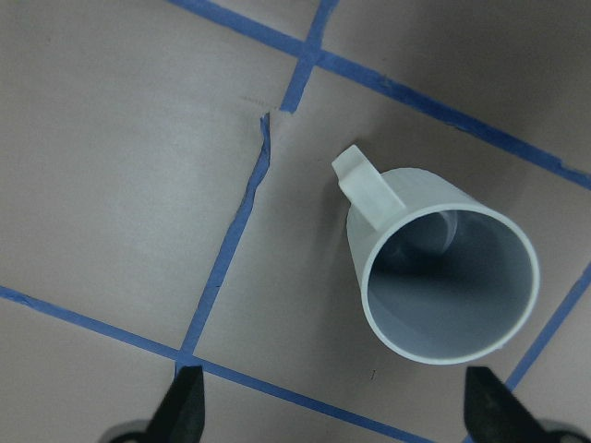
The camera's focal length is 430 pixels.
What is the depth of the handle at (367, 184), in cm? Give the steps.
Real span ≈ 1.8 cm
Edge pixels: (350, 199), (380, 174)
Span in pixels = √((380 − 350)² + (199 − 174)²) = 39 px
Distance = focal length × real span / span in pixels = 430 × 1.8 / 39 = 19.8 cm
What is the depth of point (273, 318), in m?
0.32
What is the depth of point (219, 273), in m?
0.30
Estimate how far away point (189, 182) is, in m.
0.28
